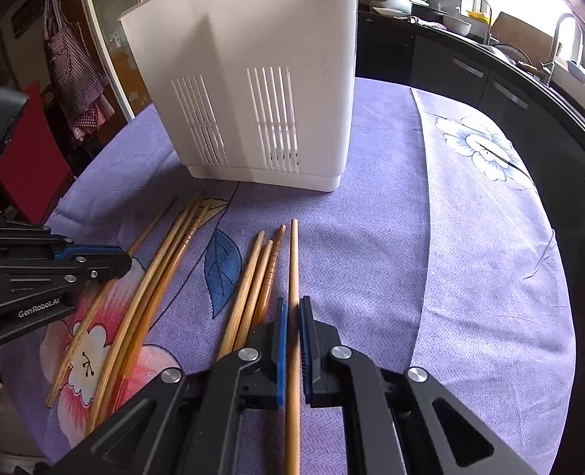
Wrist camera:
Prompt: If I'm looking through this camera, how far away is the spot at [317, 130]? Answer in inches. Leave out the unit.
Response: 5

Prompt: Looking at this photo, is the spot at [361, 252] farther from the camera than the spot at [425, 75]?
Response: no

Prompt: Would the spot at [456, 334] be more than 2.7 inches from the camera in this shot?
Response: yes

